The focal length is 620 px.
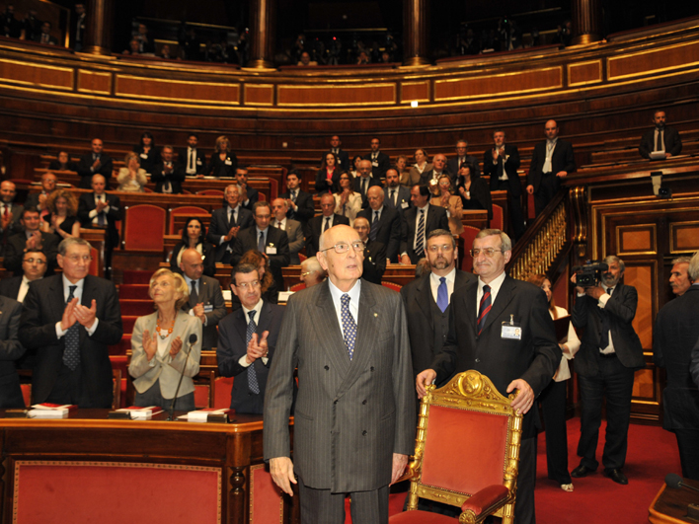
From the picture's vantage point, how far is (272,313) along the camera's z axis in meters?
3.22

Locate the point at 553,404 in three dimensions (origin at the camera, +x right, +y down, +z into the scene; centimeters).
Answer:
(136, 95, 417)

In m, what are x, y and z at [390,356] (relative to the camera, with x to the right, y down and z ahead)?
(0.14, 0.32, 2.13)

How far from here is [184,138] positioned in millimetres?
11002

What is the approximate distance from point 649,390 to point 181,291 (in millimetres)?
4628

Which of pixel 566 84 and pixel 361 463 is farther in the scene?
pixel 566 84

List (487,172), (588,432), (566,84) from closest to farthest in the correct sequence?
(588,432)
(487,172)
(566,84)

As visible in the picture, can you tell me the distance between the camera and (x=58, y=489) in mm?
2699

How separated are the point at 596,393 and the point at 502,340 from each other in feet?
6.98

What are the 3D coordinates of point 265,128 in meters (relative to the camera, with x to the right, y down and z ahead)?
(-1.51, -2.39, 11.15)

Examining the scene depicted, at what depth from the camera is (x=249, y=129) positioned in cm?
1115

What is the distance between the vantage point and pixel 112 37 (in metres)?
11.3

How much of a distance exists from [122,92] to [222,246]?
5922 mm

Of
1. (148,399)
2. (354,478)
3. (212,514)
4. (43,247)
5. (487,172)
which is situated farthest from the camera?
(487,172)

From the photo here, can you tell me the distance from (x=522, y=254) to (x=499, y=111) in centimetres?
533

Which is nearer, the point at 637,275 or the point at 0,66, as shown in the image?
the point at 637,275

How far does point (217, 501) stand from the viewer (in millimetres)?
2630

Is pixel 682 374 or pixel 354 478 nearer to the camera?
pixel 354 478

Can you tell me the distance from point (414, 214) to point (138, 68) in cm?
692

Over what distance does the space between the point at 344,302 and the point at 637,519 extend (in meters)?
2.44

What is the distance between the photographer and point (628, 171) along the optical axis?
19.9 feet

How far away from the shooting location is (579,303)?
174 inches

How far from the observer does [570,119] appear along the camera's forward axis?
963cm
